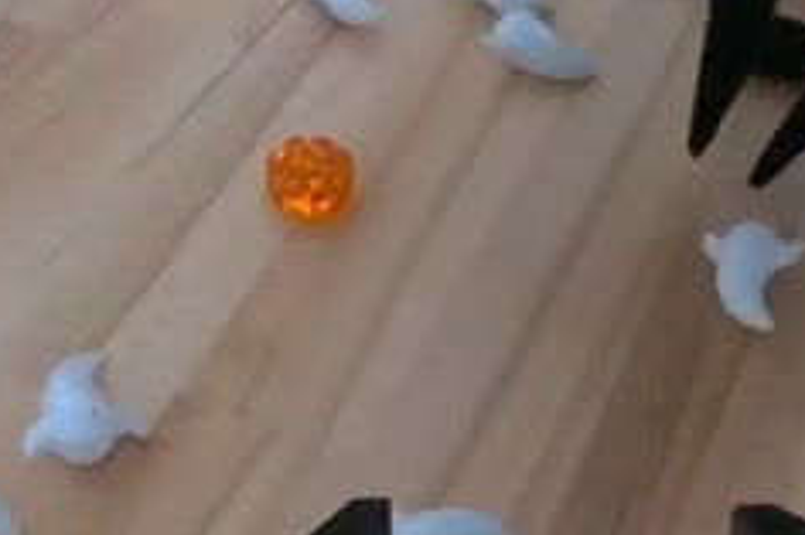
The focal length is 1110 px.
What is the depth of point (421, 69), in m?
0.320
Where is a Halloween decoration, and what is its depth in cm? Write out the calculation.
Pixel: (312, 182)
Endpoints: (267, 180), (353, 180)
Span in the image = 353 - 267 = 86 px
True span ≈ 2.2 cm
Distance = focal length × true span / span in the image = 1110 × 2.2 / 86 = 28.4 cm
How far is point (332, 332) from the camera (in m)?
0.266
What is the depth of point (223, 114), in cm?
30.6
